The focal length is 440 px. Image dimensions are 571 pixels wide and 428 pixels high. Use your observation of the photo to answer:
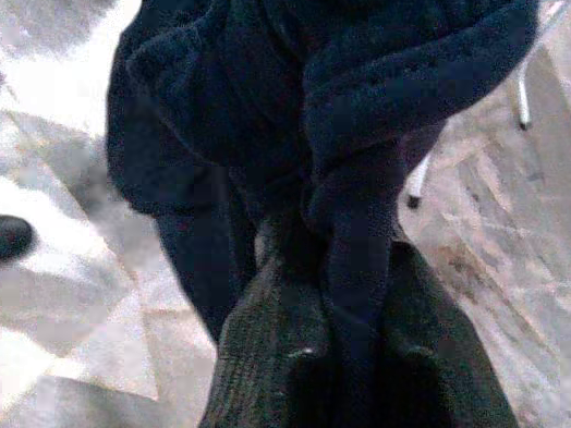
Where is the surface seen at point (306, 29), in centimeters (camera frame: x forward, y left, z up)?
(6.5, -0.3, 2.7)

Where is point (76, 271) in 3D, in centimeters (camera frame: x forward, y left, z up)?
(68.3, 31.9, -8.8)

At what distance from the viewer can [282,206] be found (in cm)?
8.3

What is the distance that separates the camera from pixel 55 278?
669 millimetres

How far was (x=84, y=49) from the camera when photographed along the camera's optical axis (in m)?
0.72

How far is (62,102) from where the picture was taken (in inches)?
27.33

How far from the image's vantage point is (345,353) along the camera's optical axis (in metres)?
0.06

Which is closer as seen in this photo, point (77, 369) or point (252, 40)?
point (252, 40)

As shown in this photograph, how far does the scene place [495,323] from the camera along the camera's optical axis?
106.9 cm

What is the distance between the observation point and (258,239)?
7.8 cm

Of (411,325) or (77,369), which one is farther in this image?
(77,369)

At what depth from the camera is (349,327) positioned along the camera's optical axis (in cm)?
6.2

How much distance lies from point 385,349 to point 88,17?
2.683 feet

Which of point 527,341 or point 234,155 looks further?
point 527,341

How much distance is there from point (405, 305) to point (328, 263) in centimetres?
1.2

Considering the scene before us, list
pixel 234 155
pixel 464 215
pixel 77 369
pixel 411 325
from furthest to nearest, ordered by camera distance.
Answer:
pixel 464 215, pixel 77 369, pixel 234 155, pixel 411 325

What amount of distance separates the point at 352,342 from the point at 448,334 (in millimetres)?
13

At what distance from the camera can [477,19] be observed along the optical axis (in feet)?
0.19

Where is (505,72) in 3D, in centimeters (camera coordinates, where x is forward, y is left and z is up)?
(6.0, -3.0, 2.0)

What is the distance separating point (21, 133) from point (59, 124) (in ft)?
0.17

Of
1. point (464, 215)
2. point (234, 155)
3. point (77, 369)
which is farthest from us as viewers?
point (464, 215)

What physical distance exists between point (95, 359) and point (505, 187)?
3.313ft
